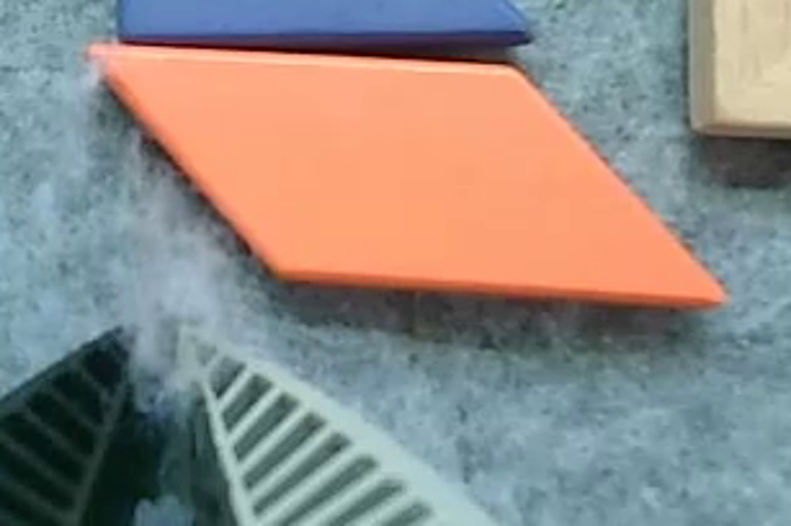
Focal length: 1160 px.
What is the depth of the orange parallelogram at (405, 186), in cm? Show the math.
Real span ≈ 2.5 cm
Opposite edges: (399, 288), (414, 59)
Apparent span = √((414 − 399)² + (288 − 59)²) = 229 px
Depth = focal length × real span ÷ apparent span = 1160 × 2.5 ÷ 229 = 12.7 cm
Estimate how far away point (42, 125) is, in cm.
13.8
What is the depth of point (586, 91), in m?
0.135
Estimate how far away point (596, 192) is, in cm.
12.4
